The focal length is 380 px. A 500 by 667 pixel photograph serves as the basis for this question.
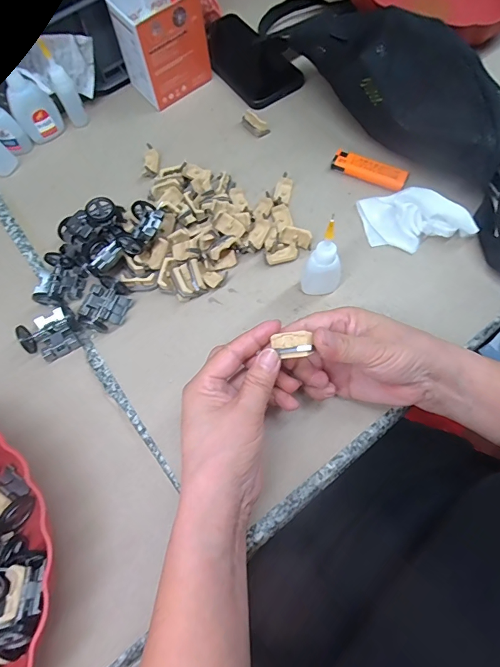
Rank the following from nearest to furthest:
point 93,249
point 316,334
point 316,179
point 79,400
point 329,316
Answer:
point 316,334 → point 329,316 → point 79,400 → point 93,249 → point 316,179

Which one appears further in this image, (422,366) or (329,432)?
(329,432)

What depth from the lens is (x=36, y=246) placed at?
1.307ft

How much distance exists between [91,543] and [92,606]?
4.0 centimetres

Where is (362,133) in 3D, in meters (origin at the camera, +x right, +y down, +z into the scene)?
(0.128, -0.227, 0.428)

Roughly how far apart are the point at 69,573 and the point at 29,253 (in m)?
0.30

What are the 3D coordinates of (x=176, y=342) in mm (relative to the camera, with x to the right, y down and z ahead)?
(-68, 8, 354)

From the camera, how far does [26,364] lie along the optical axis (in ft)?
1.16

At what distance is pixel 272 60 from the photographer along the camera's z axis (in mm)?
484

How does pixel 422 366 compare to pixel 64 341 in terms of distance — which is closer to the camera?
pixel 422 366

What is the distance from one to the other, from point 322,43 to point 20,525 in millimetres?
539

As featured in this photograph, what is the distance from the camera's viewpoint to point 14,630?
24.4cm

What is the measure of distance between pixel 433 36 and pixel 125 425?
1.536 feet

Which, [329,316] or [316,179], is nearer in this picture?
[329,316]

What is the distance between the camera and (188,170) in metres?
0.41

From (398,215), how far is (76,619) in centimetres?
43.2

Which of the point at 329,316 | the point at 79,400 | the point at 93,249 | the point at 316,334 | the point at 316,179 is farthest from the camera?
the point at 316,179

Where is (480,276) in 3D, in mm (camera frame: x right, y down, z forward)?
(219, -54, 365)

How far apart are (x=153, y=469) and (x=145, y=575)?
7.3 centimetres

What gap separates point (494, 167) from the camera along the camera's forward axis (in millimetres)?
353

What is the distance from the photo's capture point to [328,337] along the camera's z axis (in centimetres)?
25.7

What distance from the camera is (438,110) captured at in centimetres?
35.5

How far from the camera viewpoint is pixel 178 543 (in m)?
0.23
